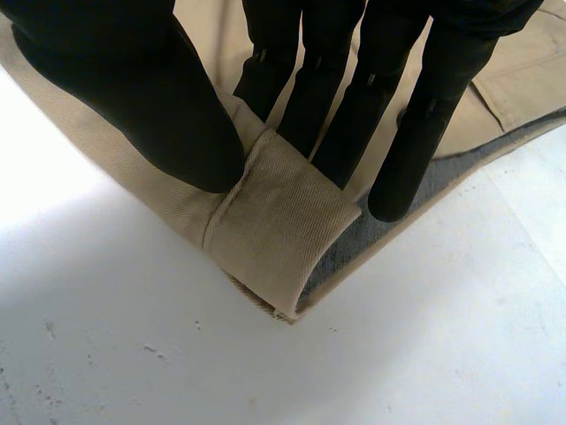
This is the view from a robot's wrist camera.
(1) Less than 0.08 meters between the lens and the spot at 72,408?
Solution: No.
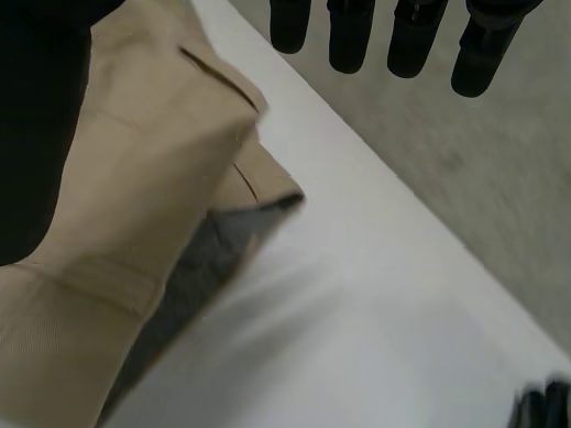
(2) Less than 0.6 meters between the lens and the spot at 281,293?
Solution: Yes.
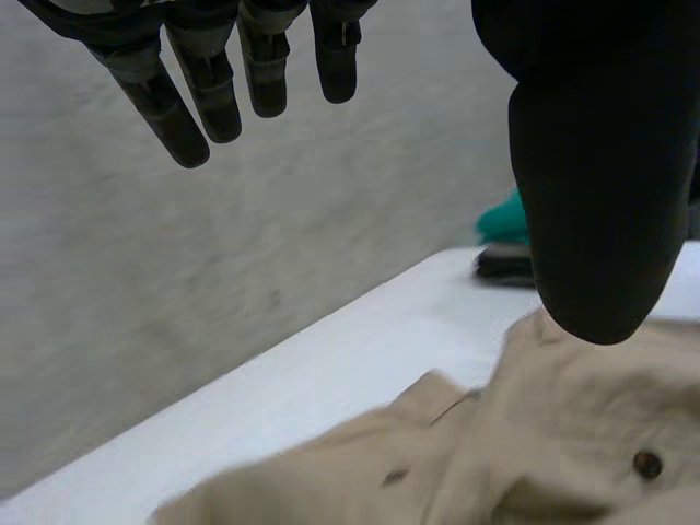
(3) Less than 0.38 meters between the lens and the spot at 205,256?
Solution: No.
